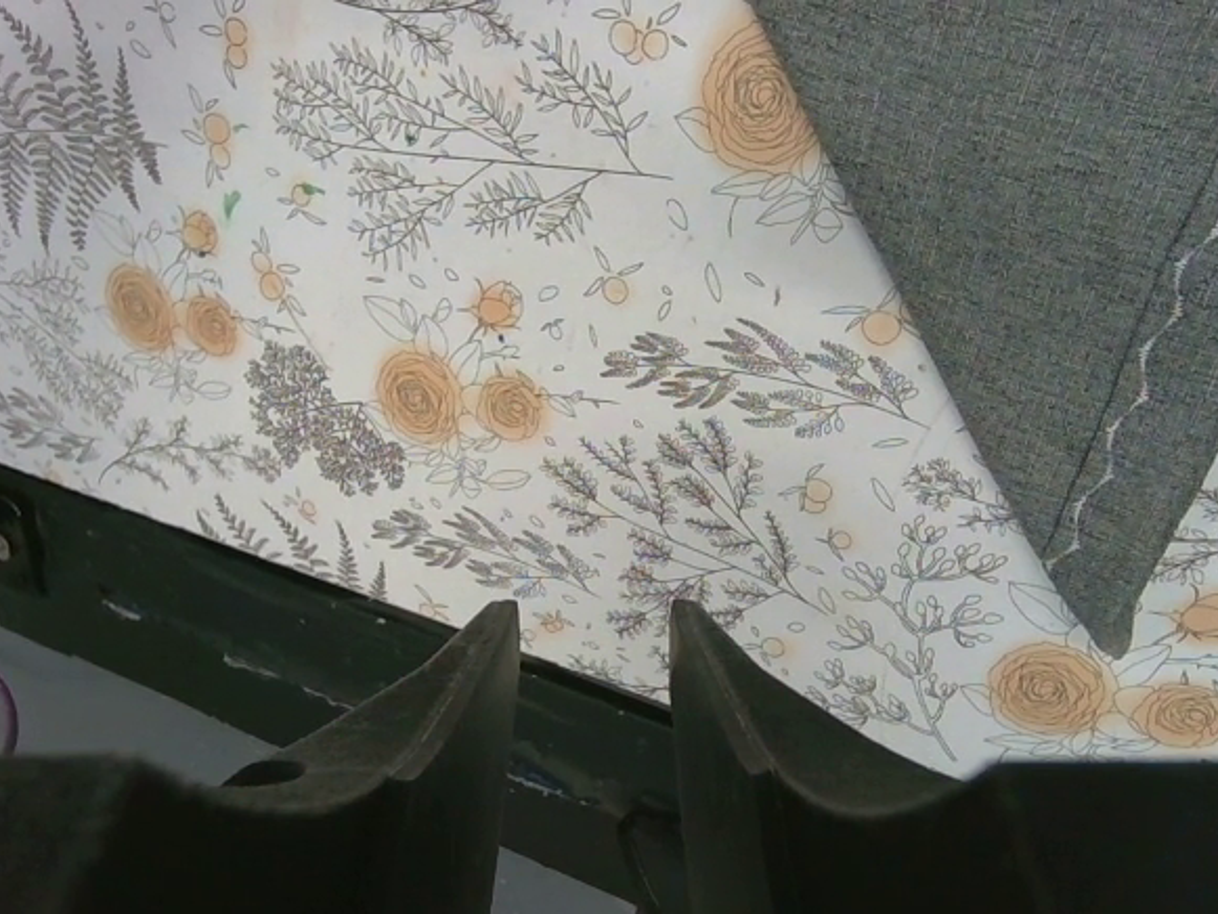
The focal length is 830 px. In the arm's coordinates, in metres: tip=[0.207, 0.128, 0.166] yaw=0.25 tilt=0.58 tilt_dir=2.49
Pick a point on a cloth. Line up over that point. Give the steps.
Cloth: at (1053, 166)
Where the gripper would land: (769, 391)
Gap right in the image ≈ 0.073 m
Gap up in the image ≈ 0.072 m
Image right, in the arm's axes = (cos(yaw), sin(yaw)) = (cos(0.25), sin(0.25)) = (0.969, 0.247)
Image up, in the arm's axes = (-sin(yaw), cos(yaw)) = (-0.247, 0.969)
Move = gap right × image right + gap up × image up = 0.073 × (0.969, 0.247) + 0.072 × (-0.247, 0.969) = (0.053, 0.088) m
New position = tip + move = (0.207, 0.128) + (0.053, 0.088) = (0.260, 0.216) m
Distance to move = √(0.053² + 0.088²) = 0.103 m
Already lined up (within 0.02 m)? 0.103 ≥ 0.02, so no
